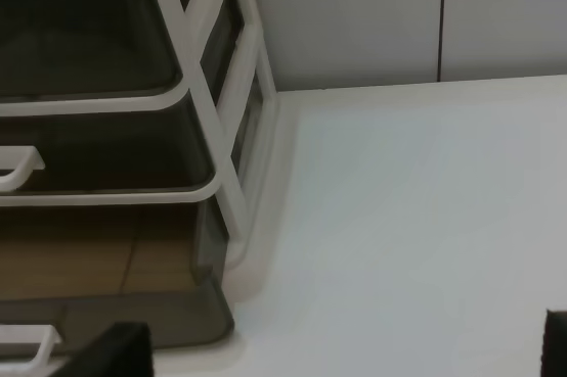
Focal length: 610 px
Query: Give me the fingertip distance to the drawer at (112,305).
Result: 0.352 m
